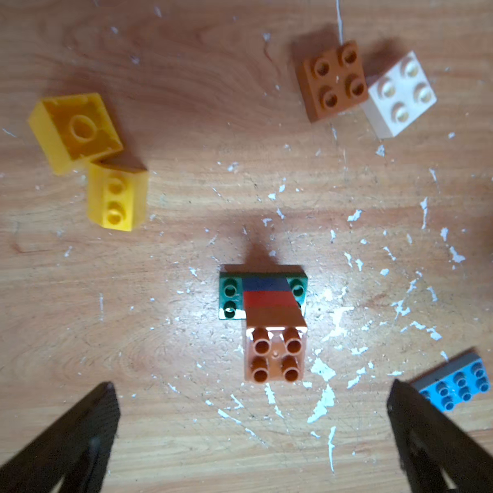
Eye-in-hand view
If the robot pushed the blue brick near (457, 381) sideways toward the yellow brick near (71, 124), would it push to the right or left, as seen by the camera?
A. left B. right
A
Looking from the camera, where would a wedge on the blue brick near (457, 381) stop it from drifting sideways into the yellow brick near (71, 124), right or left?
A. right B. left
B
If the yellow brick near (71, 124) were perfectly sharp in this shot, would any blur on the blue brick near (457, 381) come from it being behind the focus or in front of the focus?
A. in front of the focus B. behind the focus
B
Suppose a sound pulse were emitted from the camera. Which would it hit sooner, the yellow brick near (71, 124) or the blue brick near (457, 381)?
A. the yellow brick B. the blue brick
A
